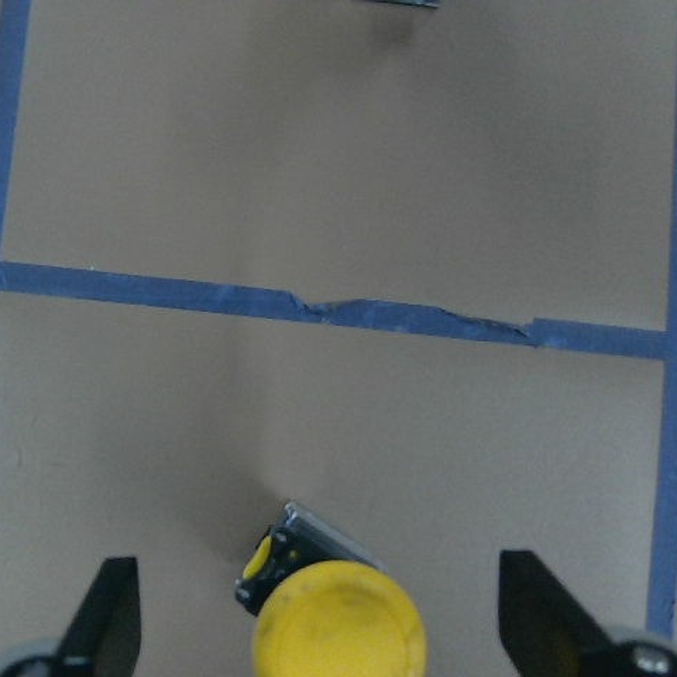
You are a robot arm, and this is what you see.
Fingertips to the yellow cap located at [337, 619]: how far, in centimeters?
2.1 centimeters.
